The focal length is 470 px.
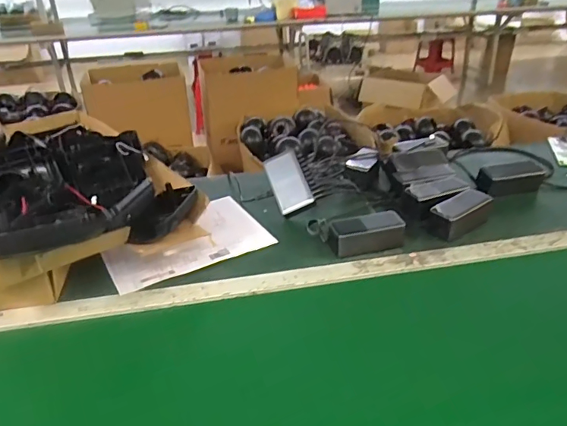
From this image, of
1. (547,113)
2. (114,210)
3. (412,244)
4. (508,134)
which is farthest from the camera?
(547,113)

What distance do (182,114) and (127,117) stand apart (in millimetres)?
275

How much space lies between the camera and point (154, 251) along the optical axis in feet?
2.363

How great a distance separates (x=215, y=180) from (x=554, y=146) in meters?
0.843

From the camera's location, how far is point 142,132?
7.885 ft

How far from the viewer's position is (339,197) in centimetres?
98.3

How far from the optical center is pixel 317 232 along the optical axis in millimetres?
839

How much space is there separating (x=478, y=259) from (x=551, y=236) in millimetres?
169

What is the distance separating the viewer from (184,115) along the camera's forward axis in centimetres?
236.7

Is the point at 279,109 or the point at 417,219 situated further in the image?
the point at 279,109

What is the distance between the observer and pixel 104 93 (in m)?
2.303

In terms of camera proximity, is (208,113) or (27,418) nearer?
(27,418)

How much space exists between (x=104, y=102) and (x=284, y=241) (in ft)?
5.894

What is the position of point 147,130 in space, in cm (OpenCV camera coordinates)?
(-68.9, -41.5, 238.4)

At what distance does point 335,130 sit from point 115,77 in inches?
43.33

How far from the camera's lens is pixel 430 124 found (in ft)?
6.687

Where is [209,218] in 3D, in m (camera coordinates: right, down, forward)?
(-0.148, 0.011, 0.932)

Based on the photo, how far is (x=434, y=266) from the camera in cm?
78.5

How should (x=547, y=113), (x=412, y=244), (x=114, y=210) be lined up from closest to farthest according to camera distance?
1. (x=114, y=210)
2. (x=412, y=244)
3. (x=547, y=113)

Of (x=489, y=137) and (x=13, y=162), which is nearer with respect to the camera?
(x=13, y=162)

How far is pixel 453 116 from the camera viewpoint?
2235 millimetres

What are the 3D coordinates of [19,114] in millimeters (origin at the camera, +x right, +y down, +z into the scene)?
(-1176, -439, 2085)

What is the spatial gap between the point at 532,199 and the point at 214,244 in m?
0.649
